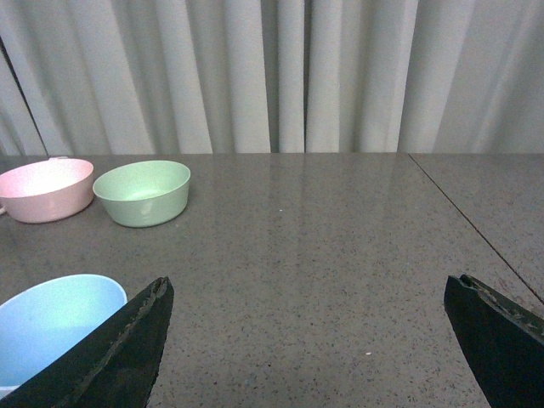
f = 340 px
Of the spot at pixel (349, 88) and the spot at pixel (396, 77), the spot at pixel (349, 88) is lower.
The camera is 22.4cm above the table.
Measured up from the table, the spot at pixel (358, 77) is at 12.8cm.
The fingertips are 15.5cm off the table.
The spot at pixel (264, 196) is 0.0cm above the table.
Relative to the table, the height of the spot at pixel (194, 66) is 15.2cm.
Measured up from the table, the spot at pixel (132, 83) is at 12.6cm.
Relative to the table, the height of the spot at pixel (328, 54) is 17.0cm.
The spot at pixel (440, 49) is 17.5cm above the table.
